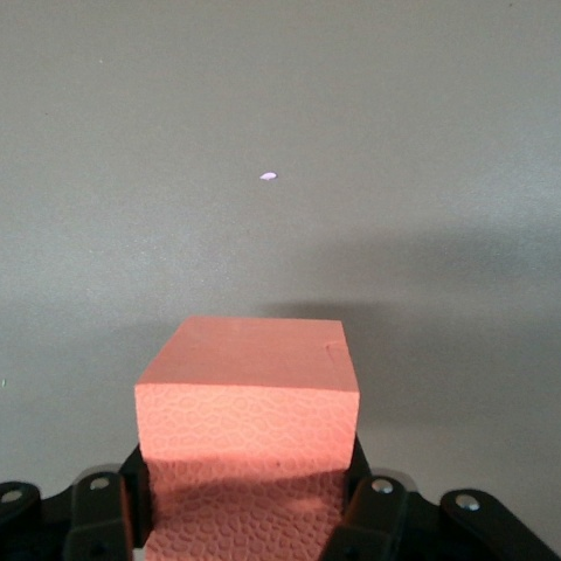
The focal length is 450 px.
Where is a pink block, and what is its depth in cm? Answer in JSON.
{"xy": [248, 402], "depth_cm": 11.9}
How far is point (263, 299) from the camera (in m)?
0.25
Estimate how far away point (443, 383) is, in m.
0.25
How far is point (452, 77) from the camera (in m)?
0.24
